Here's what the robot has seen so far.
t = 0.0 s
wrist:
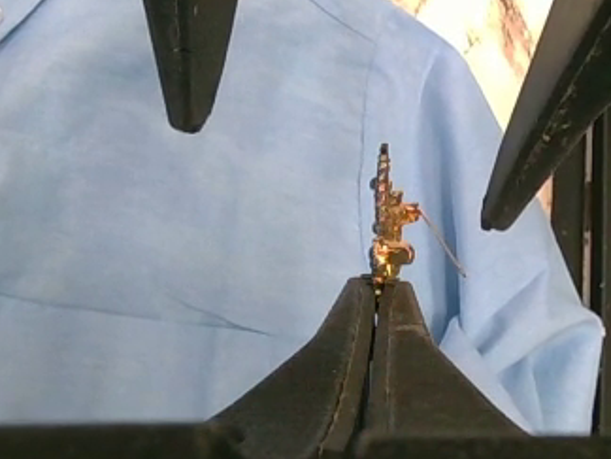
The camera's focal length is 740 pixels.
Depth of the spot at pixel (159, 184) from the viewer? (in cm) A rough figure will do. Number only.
31

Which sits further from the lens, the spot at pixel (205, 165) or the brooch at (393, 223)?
spot at pixel (205, 165)

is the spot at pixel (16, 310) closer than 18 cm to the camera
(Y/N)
N.

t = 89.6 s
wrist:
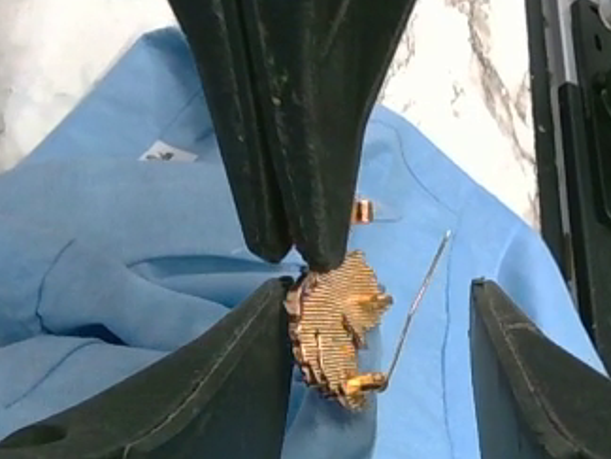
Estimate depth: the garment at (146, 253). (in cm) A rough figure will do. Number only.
21

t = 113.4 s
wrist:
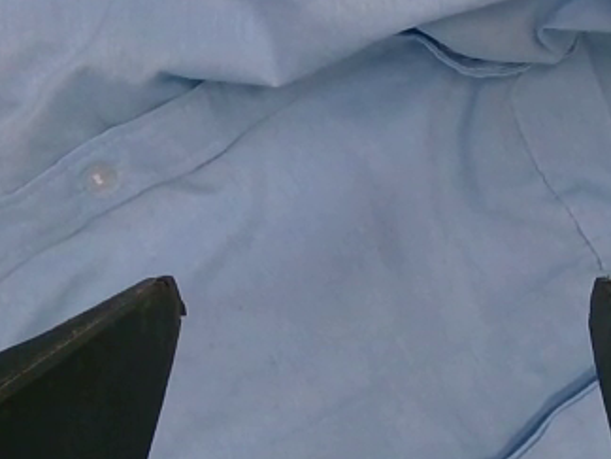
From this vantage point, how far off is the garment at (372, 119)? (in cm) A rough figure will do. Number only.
31

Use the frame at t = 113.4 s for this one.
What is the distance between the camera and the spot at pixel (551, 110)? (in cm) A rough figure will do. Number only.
30

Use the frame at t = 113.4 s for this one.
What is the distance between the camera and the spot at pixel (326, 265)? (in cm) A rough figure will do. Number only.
30

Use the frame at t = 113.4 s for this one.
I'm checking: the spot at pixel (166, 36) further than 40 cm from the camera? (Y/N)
N.

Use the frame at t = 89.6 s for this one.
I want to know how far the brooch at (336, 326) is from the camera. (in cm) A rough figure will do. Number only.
14

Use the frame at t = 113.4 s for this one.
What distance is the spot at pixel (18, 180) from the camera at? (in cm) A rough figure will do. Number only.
29

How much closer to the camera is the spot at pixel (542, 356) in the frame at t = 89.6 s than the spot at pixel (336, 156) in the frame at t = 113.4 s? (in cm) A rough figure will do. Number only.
21

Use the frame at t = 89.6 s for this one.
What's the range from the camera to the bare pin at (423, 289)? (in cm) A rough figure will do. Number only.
34

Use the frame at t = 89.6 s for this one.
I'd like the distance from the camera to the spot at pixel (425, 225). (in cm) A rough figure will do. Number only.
36

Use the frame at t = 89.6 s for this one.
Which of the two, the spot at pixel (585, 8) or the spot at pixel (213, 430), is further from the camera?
spot at pixel (585, 8)

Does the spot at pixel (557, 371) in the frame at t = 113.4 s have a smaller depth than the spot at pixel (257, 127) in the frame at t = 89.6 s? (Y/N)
N.

